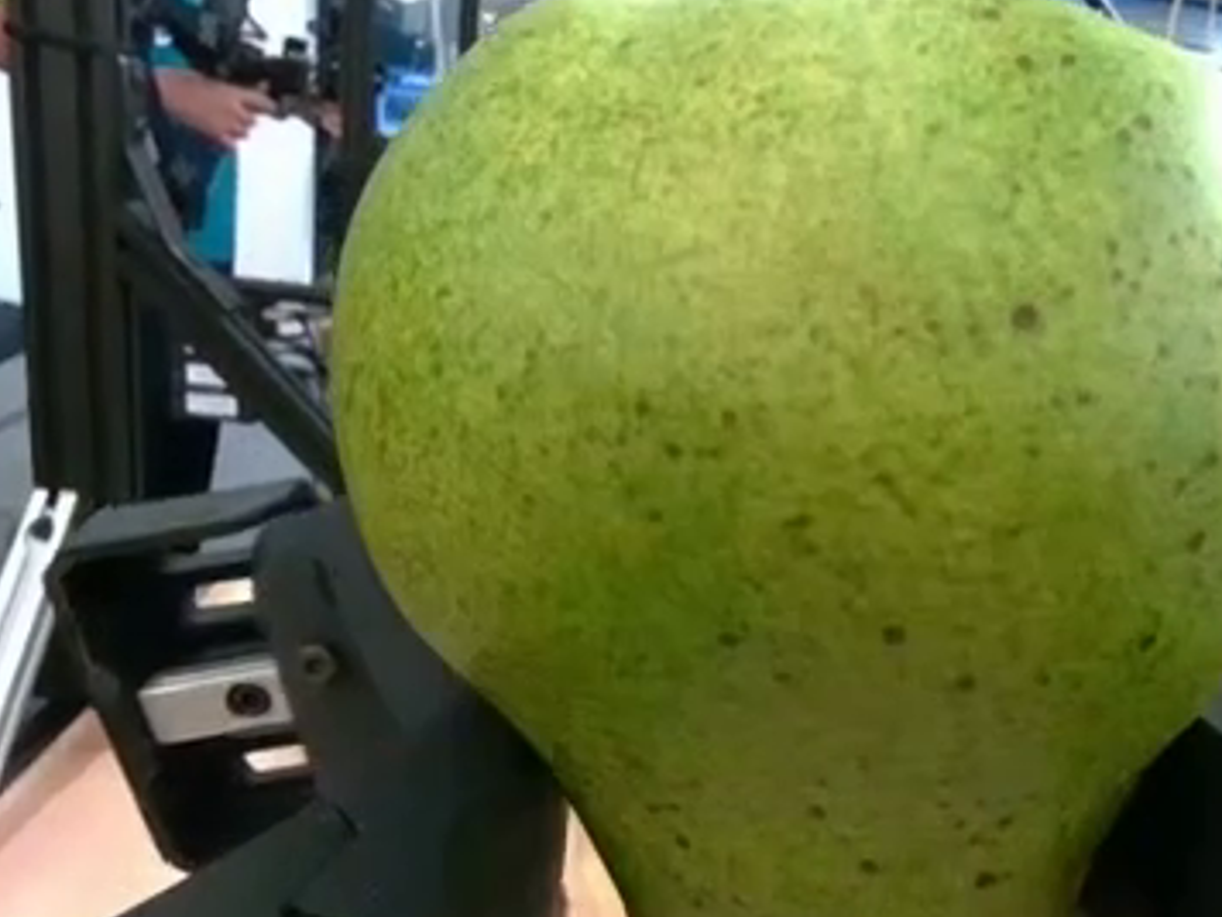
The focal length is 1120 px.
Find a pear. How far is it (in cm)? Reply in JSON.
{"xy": [842, 472], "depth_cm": 6.9}
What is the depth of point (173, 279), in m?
0.494
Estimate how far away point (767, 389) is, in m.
0.068
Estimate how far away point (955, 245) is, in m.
0.067
